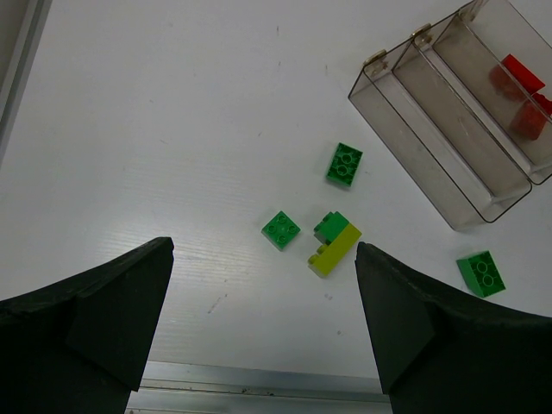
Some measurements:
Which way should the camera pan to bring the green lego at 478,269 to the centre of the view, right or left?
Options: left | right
right
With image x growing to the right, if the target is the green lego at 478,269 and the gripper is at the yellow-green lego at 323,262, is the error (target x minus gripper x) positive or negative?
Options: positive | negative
positive
